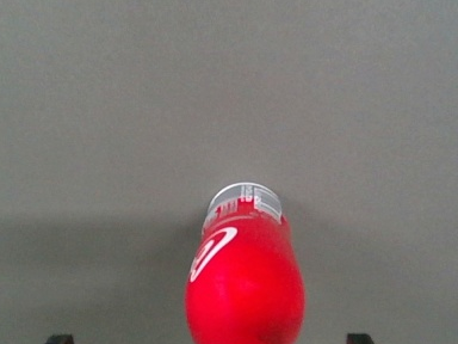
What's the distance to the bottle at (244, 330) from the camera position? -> The depth is 0.159 metres.
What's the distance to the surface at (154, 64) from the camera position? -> The depth is 0.277 metres.
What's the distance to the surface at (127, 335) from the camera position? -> The depth is 0.320 metres.
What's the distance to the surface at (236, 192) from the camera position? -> The depth is 0.272 metres.
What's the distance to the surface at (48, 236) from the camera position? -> The depth is 0.303 metres.
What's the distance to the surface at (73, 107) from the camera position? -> The depth is 0.284 metres.
